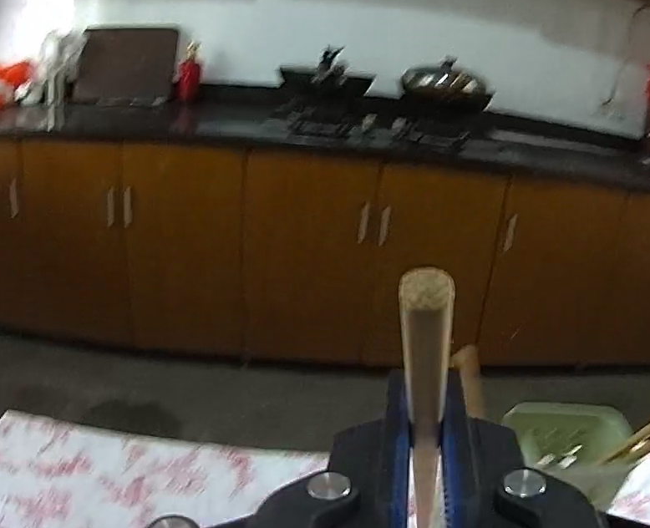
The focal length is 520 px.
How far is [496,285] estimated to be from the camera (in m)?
1.499

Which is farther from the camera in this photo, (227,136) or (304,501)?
(227,136)

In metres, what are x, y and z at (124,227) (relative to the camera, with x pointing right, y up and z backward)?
(-0.597, 0.104, -1.434)

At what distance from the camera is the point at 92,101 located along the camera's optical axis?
1755 millimetres

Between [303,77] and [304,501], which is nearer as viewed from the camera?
[304,501]

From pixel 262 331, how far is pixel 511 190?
0.851 meters

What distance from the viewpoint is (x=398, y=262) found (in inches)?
57.91

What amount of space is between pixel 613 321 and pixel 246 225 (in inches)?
48.91

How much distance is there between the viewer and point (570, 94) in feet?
5.864

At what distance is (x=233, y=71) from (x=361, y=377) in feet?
3.856

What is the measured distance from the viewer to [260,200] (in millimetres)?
1407

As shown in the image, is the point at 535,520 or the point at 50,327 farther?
the point at 50,327

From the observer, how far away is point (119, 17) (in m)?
1.717

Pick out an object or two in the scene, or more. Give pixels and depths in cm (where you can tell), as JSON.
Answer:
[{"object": "pale green perforated utensil holder", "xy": [561, 439], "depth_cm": 33.0}, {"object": "wooden chopstick", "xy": [425, 351]}]

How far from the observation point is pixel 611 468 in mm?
272

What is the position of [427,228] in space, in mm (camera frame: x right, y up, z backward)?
(288, 101, -1433)

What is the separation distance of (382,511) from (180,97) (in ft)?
6.228

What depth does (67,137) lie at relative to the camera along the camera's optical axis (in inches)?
52.63
